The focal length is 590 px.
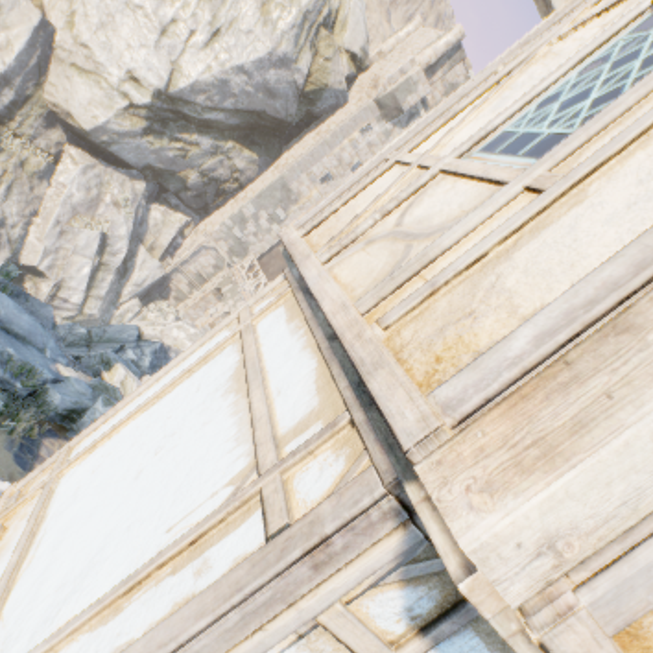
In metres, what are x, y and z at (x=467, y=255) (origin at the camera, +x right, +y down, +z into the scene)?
(0.54, -0.26, 2.24)

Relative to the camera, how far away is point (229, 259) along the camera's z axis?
35202 mm

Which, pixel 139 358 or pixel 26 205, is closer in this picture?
pixel 139 358

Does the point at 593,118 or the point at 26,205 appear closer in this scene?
the point at 593,118

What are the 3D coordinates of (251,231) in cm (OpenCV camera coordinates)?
(-426, -535, 3482)

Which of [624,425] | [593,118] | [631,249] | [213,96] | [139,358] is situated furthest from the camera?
[213,96]

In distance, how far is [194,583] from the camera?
211 centimetres

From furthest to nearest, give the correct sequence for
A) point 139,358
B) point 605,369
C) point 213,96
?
point 213,96, point 139,358, point 605,369

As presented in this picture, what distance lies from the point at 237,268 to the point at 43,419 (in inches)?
1070

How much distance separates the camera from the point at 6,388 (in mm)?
7357

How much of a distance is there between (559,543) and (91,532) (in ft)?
8.60

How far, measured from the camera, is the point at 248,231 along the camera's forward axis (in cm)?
3473

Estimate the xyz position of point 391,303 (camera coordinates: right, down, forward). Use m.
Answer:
(0.27, -0.09, 2.44)

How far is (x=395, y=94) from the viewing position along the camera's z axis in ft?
109

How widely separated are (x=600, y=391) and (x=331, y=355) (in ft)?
5.22

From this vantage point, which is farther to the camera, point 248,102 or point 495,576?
point 248,102

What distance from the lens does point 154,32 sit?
2872 cm

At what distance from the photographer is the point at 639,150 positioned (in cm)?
212

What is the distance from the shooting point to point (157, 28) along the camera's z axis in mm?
28743

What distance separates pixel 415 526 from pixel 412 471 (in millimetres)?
241

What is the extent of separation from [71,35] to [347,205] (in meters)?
29.6

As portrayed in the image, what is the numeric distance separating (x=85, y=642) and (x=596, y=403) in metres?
2.12

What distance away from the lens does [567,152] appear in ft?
8.04
